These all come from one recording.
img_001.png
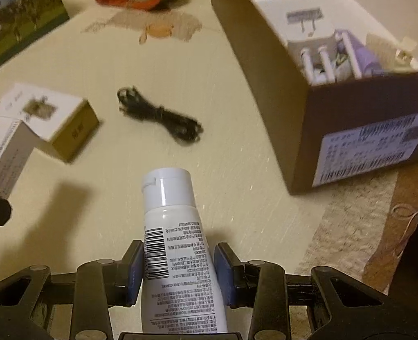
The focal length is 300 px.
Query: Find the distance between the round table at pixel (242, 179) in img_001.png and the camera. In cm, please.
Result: Approximately 26.5cm
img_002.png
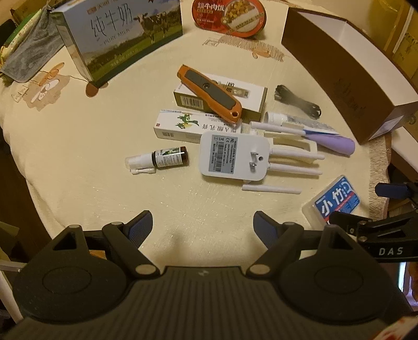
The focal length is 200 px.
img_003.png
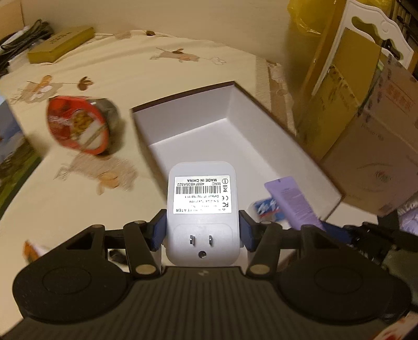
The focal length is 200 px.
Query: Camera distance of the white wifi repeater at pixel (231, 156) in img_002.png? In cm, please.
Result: Approximately 23.8cm
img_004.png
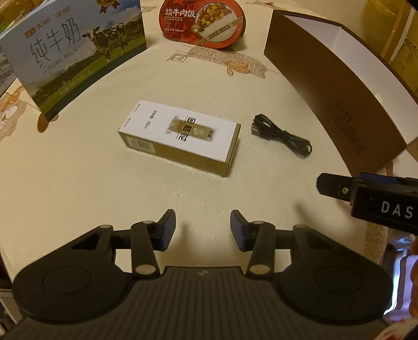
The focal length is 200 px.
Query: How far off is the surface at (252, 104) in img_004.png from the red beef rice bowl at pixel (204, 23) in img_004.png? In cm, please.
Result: Approximately 23.2cm
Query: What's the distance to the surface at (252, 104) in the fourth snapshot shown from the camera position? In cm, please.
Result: Approximately 30.3cm
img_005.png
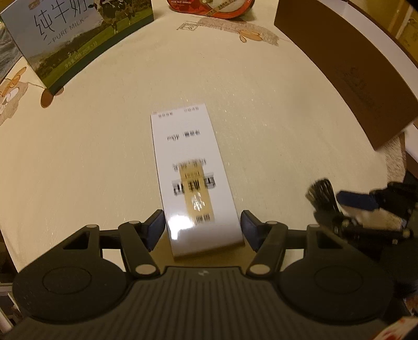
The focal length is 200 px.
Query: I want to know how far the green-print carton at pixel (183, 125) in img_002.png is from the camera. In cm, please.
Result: Approximately 27.8cm
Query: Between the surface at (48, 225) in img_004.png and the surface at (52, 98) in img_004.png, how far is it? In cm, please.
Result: Approximately 22.7cm
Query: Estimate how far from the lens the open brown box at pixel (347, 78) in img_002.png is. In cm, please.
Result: Approximately 26.5cm
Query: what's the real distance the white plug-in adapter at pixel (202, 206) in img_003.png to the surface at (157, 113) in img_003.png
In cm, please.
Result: Approximately 28.6cm
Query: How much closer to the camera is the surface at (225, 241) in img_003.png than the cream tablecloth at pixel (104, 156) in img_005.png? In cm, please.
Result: 8.7cm
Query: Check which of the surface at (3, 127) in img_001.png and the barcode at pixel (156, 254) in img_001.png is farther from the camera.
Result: The surface at (3, 127) in img_001.png
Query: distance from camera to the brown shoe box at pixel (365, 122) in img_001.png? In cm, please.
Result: Approximately 18.2cm
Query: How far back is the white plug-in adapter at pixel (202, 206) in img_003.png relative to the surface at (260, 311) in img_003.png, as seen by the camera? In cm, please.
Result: Approximately 9.9cm
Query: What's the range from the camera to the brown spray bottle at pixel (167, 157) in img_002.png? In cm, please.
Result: Approximately 26.3cm
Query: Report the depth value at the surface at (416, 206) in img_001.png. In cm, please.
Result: Approximately 23.2cm
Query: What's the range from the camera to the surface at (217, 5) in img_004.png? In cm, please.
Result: Approximately 30.4cm
